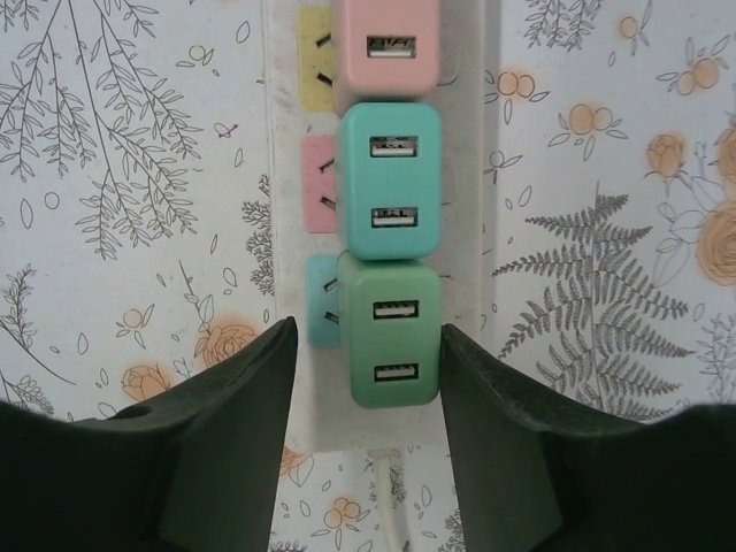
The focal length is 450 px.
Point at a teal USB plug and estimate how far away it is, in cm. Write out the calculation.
Location: (389, 143)
Opposite edges: (388, 102), (388, 259)
Span in pixels = 259 − 102 = 157 px
True span ≈ 4.0 cm
Depth = focal length × true span / span in pixels = 450 × 4.0 / 157 = 11.5 cm
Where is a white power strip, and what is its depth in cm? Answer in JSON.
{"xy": [326, 420], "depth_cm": 16.9}
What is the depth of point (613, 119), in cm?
19.9
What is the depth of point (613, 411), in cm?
22.1
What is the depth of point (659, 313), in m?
0.215
